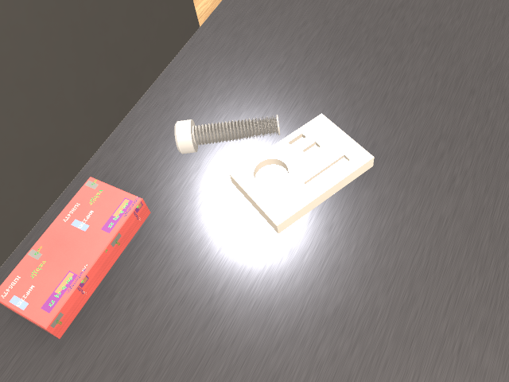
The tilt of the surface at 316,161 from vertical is 90°.
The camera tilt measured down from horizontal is 55°.
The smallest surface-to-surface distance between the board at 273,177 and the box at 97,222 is 3.0 inches.
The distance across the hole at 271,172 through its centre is 1.2 inches.
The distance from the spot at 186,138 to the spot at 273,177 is 3.4 inches.
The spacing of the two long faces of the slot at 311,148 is 0.3 inches.
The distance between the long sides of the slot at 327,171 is 0.3 inches.
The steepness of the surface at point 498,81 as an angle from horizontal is 0°.
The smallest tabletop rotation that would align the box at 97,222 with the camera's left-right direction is 62°.
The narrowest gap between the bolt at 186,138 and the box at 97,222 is 2.4 inches.
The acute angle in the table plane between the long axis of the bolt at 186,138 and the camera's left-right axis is 3°.
